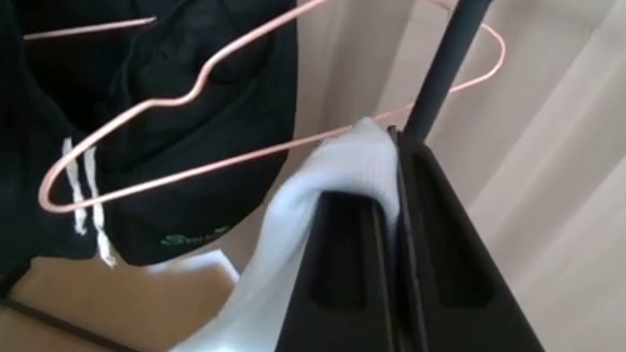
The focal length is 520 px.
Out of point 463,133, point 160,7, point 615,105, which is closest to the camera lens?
point 160,7

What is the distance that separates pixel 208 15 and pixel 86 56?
13.1 centimetres

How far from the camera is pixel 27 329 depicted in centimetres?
128.7

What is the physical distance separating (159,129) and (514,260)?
84.9 cm

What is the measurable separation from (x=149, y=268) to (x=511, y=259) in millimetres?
946

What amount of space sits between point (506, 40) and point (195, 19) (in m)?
0.498

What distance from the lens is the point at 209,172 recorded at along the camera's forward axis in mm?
638

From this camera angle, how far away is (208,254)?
1461 millimetres

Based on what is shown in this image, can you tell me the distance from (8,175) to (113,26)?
0.569ft

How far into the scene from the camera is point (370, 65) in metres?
0.897

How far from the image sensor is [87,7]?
509mm

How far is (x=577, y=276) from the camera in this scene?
107.0 centimetres

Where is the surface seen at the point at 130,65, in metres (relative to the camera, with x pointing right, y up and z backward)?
(-0.181, 0.110, -0.522)

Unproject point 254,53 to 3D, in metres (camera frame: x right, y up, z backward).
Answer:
(-0.062, 0.133, -0.560)

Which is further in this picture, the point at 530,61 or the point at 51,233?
the point at 530,61

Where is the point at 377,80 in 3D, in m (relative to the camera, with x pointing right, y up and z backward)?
(0.117, 0.170, -0.905)

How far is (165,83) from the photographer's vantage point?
534mm

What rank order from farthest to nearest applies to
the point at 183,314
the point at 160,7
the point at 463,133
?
the point at 183,314, the point at 463,133, the point at 160,7

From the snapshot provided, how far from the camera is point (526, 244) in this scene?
3.475 feet

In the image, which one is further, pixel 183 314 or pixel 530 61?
pixel 183 314

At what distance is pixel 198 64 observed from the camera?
0.536m

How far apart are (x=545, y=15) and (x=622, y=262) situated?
56.1cm

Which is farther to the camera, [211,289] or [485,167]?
[211,289]
